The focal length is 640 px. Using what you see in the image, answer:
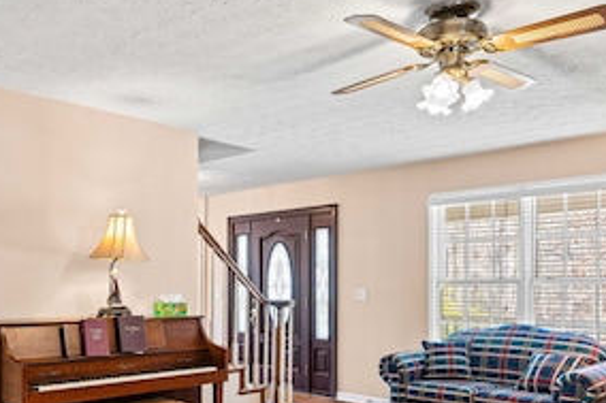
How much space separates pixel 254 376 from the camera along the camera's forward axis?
208 inches

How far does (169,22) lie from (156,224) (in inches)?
77.0

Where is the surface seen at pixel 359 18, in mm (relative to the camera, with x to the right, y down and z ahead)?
(180, -609, 2321)

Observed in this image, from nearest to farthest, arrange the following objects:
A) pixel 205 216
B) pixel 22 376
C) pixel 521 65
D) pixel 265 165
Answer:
pixel 22 376, pixel 521 65, pixel 265 165, pixel 205 216

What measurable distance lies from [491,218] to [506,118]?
138 cm

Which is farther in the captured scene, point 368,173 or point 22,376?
point 368,173

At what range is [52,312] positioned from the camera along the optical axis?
12.7 ft

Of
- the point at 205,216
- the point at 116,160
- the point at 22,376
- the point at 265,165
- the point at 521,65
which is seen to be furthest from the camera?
the point at 205,216

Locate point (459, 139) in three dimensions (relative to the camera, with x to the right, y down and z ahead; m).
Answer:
(1.22, -0.45, 5.33)

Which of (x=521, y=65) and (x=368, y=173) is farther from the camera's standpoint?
(x=368, y=173)

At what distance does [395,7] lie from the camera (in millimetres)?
2877

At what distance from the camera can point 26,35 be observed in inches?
119

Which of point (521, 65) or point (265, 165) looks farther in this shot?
point (265, 165)

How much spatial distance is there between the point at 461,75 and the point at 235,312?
5.55 meters

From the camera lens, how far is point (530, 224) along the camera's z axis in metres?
5.58

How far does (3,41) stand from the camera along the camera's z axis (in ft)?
10.1

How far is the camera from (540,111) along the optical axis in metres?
4.52

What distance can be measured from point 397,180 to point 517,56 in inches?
118

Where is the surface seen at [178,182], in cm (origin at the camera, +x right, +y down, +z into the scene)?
(-95, -13, 478)

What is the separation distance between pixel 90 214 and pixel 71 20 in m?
1.59

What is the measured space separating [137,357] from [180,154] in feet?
5.48

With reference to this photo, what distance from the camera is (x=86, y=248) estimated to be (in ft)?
13.5

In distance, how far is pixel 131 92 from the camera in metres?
3.92
